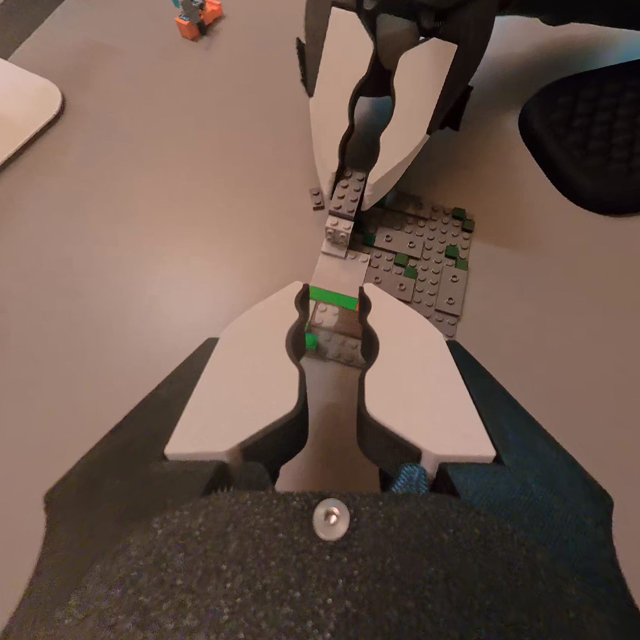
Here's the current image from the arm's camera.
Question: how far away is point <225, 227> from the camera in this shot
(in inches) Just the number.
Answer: 8.5

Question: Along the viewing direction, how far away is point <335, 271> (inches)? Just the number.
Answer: 7.9

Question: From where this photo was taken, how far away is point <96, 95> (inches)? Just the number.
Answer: 9.8

